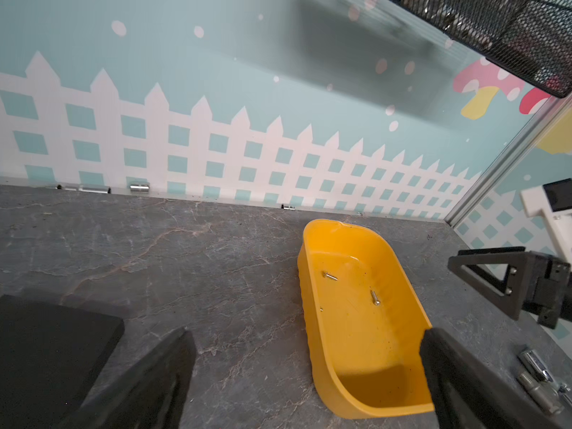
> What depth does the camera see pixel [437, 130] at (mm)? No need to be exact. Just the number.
518
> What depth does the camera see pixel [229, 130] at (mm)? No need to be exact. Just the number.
410
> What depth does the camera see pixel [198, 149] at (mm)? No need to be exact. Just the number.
419
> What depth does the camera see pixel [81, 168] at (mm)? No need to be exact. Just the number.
396
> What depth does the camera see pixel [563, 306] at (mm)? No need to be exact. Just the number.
227
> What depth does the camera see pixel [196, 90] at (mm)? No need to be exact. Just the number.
361
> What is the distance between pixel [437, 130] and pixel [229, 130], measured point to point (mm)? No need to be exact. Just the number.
455
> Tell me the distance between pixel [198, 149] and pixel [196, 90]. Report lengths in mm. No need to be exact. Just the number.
91
